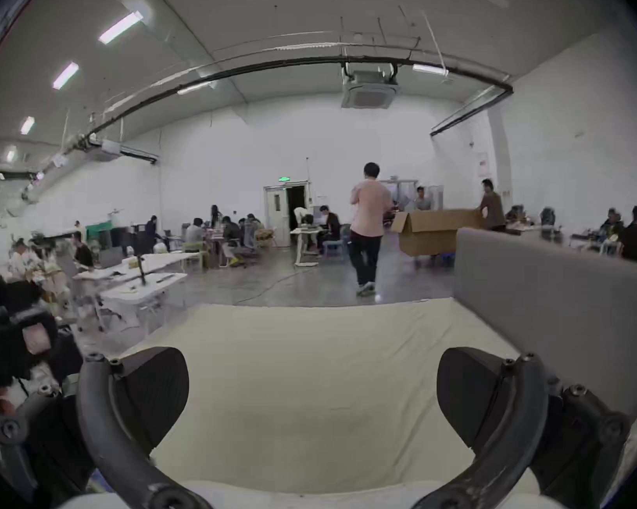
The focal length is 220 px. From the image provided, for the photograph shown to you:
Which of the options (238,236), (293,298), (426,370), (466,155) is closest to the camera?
(426,370)

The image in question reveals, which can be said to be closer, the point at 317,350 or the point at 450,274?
the point at 317,350

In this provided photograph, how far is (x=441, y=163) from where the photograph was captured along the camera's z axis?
6.67 metres

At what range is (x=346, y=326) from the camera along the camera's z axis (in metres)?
1.24

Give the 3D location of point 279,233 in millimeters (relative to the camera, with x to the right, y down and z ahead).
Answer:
(-1337, -721, 7446)

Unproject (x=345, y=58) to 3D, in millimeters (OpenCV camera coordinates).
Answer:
(460, -3130, 2618)

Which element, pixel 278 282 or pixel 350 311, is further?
pixel 278 282

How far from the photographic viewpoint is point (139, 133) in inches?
252.95

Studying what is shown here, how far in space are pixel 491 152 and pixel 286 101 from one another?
23.876 feet

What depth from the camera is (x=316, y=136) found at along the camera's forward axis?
21.904ft

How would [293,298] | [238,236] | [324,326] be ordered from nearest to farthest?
[324,326] < [293,298] < [238,236]

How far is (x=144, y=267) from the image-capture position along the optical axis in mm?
1758

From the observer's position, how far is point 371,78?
9.713 ft

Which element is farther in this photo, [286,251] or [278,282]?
[286,251]

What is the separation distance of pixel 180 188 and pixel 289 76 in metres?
5.57

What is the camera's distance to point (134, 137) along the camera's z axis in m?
6.57

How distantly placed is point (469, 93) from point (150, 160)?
12281 mm

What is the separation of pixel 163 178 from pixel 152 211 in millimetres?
1445

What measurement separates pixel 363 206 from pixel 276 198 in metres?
4.96

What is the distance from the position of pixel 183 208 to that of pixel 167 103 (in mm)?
3962

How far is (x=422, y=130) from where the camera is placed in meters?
6.47

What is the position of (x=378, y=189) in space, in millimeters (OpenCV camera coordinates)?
(796, -850, 2774)

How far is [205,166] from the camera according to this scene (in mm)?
6934
